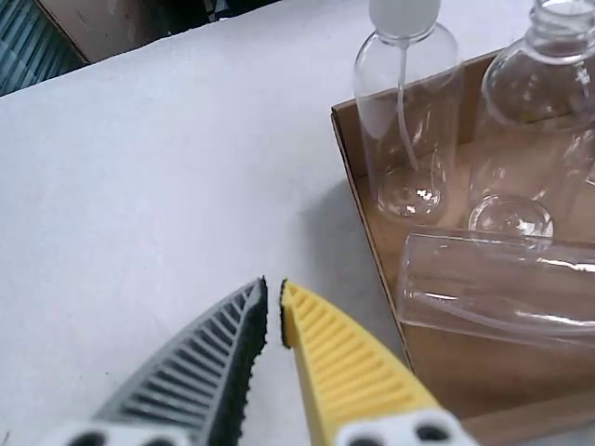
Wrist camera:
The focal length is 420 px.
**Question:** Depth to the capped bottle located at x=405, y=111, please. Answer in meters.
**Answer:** about 0.161 m

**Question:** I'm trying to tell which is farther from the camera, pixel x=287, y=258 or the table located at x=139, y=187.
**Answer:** the table located at x=139, y=187

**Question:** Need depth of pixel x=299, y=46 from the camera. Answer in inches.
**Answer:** about 15.1 in

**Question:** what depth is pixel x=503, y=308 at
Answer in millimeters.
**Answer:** about 190 mm

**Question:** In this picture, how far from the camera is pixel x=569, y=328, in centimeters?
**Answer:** about 17.8 cm

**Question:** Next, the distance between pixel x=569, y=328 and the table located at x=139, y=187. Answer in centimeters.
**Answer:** about 28.8 cm

